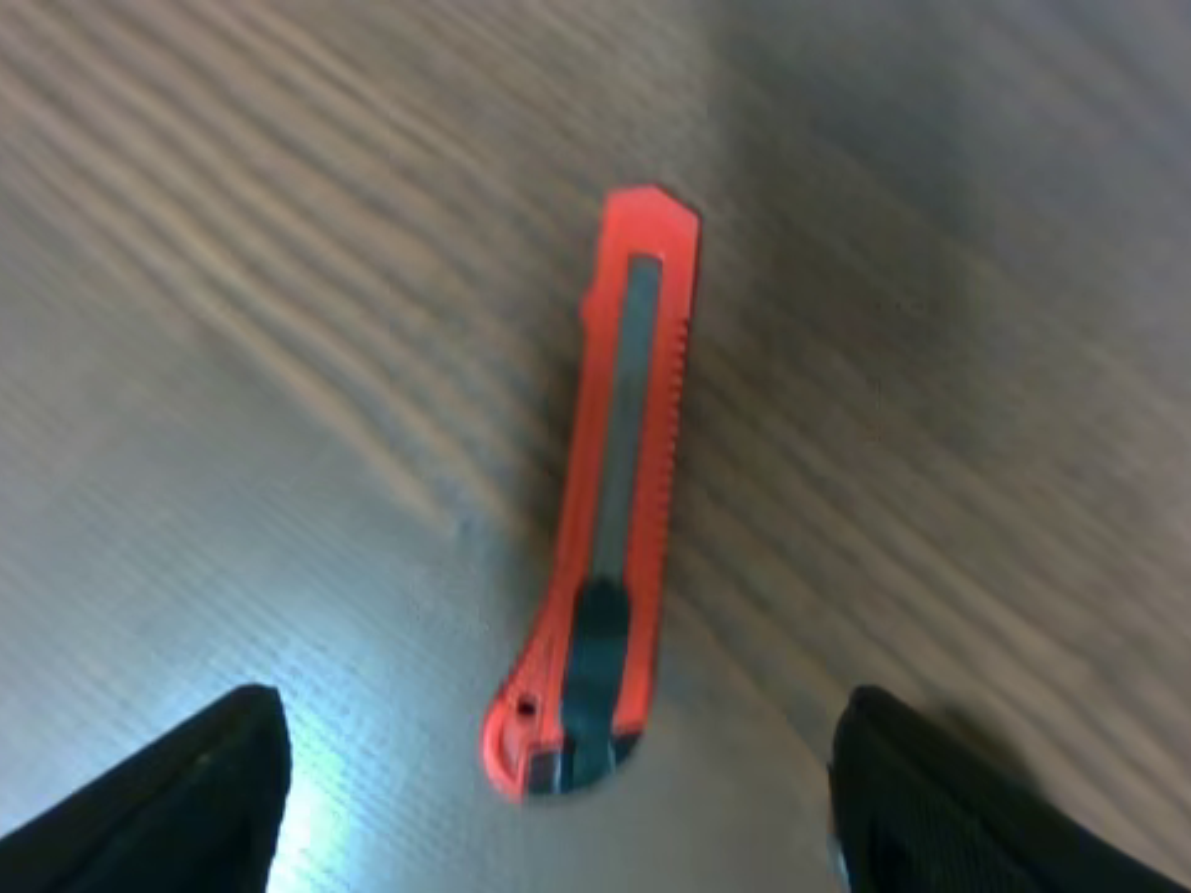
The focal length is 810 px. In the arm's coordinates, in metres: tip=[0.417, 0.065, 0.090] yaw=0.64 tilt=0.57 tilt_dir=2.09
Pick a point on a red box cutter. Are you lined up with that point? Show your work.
Red box cutter: pixel (566, 715)
Where the gripper would land: (518, 632)
Error right in the picture ≈ 0.010 m
Error up in the picture ≈ -0.018 m
Picture right, in the arm's axes = (cos(yaw), sin(yaw)) = (cos(0.64), sin(0.64)) = (0.802, 0.597)
Picture up, in the arm's axes = (-sin(yaw), cos(yaw)) = (-0.597, 0.802)
Move = error right × picture right + error up × picture up = 0.010 × (0.802, 0.597) + (-0.018) × (-0.597, 0.802) = (0.019, -0.008) m
Target = tip + move = (0.417, 0.065) + (0.019, -0.008) = (0.436, 0.057) m
Length of the move = √(0.019² + (-0.008)²) = 0.021 m
Lined up (within 0.02 m)? 0.021 ≥ 0.02, so no
